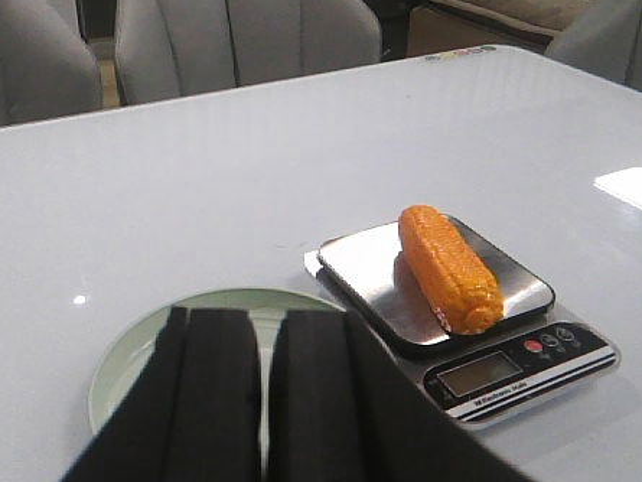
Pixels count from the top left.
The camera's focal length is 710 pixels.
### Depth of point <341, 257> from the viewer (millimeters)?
558 millimeters.

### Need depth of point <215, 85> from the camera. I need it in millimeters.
1251 millimeters.

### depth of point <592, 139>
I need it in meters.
0.858 meters.

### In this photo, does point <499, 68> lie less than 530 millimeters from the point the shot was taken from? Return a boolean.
False

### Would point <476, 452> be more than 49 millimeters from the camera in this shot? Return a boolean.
True

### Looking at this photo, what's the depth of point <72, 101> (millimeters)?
1045 millimeters.

